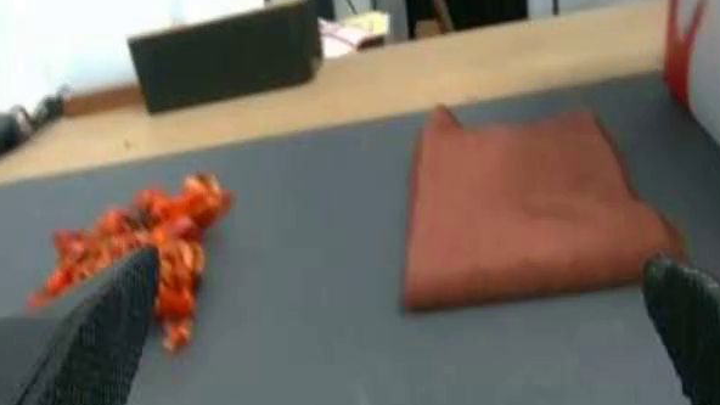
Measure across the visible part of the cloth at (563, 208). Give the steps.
True size: about 14.2 cm
Edges: (410, 208), (651, 208)
Size in pixels = 651 - 410 = 241 px
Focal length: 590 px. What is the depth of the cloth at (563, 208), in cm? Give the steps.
Depth = focal length * true size / size in pixels = 590 * 14.2 / 241 = 34.8 cm
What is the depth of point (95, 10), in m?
0.88
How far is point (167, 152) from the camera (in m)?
0.65
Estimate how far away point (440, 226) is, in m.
0.36
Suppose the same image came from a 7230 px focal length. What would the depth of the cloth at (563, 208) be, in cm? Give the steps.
Depth = focal length * true size / size in pixels = 7230 * 14.2 / 241 = 426.0 cm
